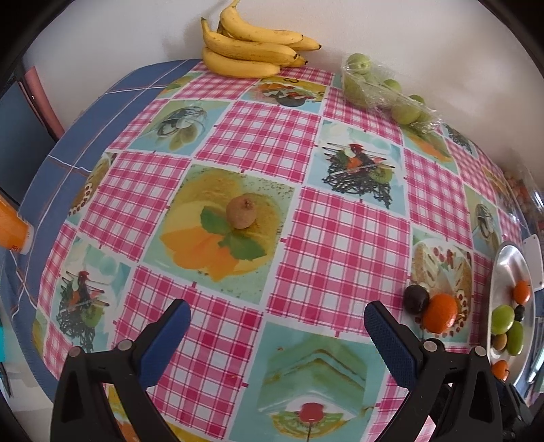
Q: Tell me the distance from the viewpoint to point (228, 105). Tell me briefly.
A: The range from the camera to point (228, 105) is 25.0 cm.
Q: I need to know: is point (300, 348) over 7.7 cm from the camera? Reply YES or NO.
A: YES
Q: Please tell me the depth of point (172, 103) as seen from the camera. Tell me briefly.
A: The depth at point (172, 103) is 25.6 cm.
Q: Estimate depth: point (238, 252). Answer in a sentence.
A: From where the picture was taken, point (238, 252) is about 17.6 cm away.
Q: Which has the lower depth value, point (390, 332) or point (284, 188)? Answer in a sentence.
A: Of point (390, 332) and point (284, 188), the one in front from the camera's view is point (390, 332).
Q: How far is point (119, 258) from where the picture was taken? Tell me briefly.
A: The distance from the camera to point (119, 258) is 16.5 cm.
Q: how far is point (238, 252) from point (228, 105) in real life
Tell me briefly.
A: distance from point (228, 105) to point (238, 252) is roughly 21.9 cm
